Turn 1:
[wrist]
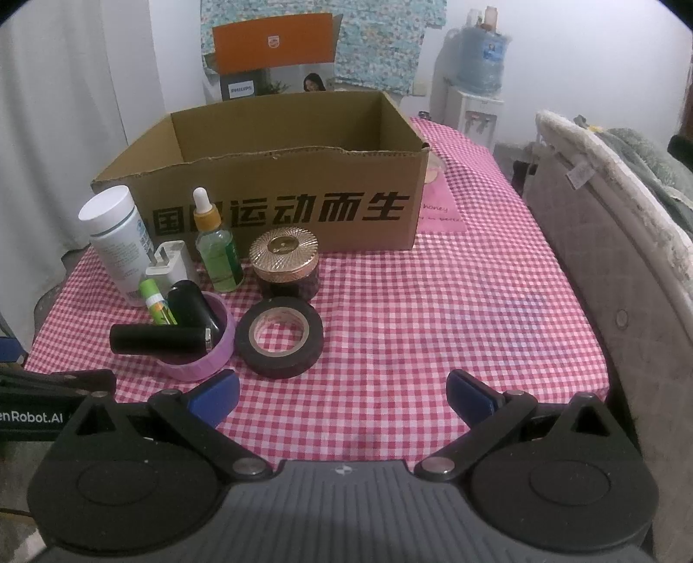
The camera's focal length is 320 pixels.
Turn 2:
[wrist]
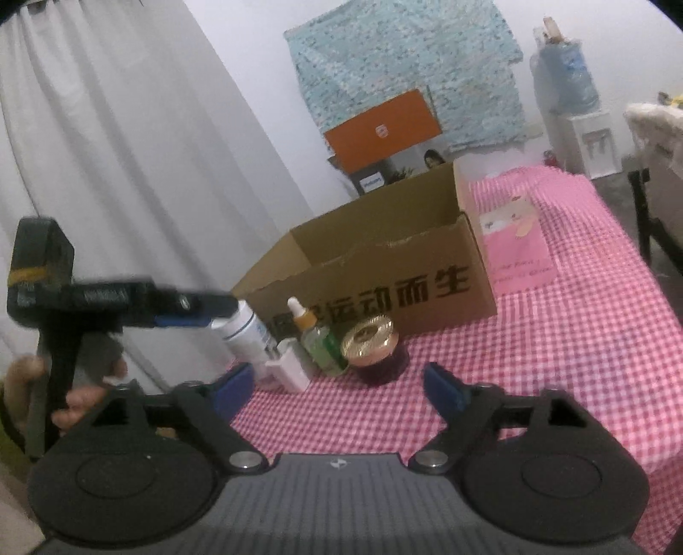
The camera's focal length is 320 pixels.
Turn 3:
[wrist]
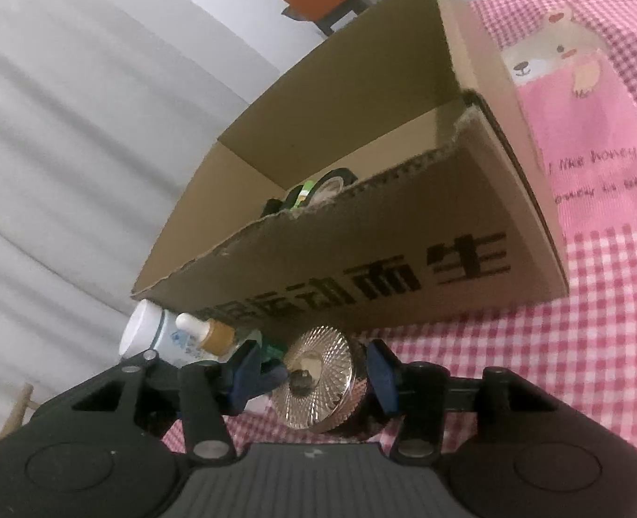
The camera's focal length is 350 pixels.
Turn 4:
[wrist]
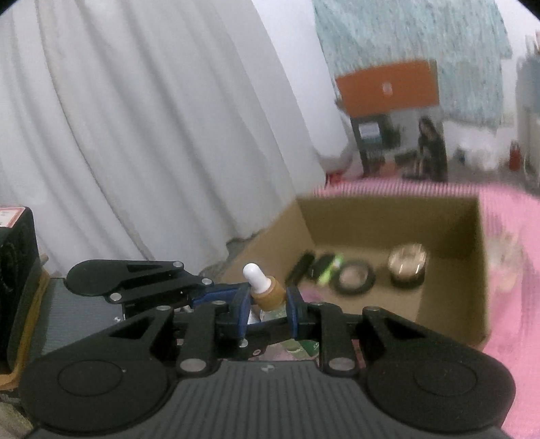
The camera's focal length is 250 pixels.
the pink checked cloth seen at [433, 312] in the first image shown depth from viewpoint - 0.26m.
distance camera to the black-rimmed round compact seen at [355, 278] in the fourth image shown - 0.37m.
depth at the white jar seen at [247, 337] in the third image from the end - 0.35m.
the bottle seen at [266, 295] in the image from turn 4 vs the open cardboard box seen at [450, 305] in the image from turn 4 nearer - The bottle.
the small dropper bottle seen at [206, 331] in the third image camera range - 0.19m.
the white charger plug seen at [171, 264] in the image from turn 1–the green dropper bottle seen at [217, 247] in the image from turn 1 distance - 0.04m.
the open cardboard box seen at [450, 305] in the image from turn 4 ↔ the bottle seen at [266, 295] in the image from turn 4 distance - 0.27m.
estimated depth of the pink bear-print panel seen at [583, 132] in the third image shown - 0.16m.
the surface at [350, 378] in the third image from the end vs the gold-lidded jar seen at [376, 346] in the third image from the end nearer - The gold-lidded jar seen at [376, 346] in the third image from the end.
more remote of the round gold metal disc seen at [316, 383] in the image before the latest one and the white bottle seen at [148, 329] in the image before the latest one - The white bottle.
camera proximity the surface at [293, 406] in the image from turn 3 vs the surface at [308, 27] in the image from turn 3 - The surface at [293, 406] in the image from turn 3.
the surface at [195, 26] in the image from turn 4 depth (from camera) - 1.08m.
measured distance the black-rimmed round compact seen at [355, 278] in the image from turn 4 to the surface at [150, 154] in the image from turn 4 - 1.07m.
